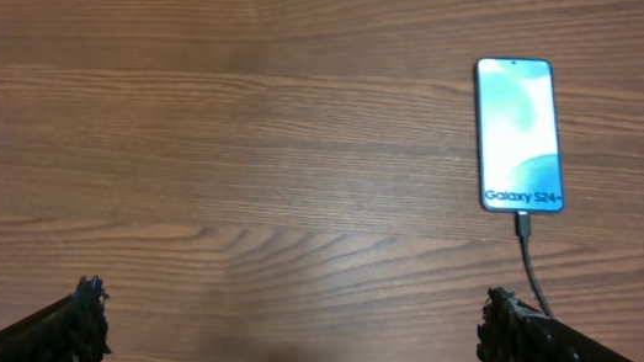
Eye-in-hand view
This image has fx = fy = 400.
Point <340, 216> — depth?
38.6 centimeters
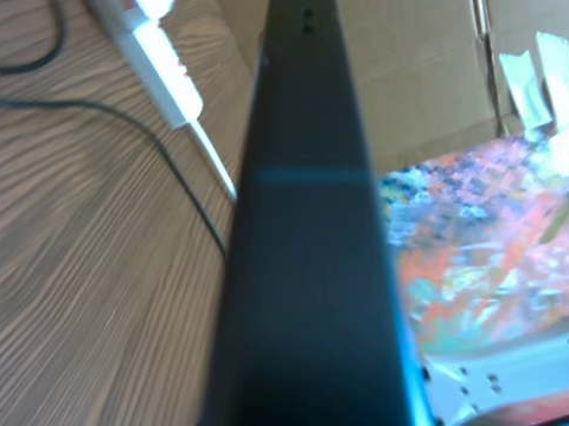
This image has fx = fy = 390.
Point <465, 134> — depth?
81.2 centimeters
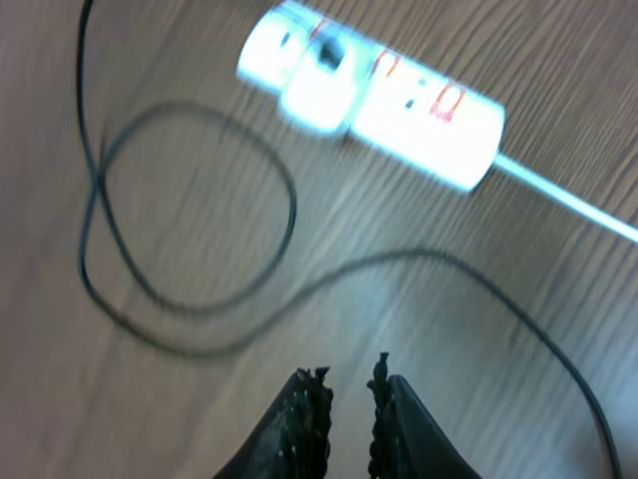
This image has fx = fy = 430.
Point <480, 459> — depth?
31.5 centimeters
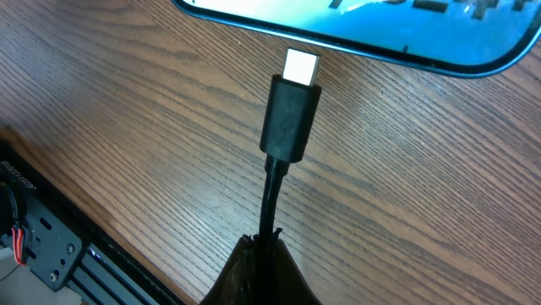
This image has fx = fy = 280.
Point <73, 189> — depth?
28.7 centimeters
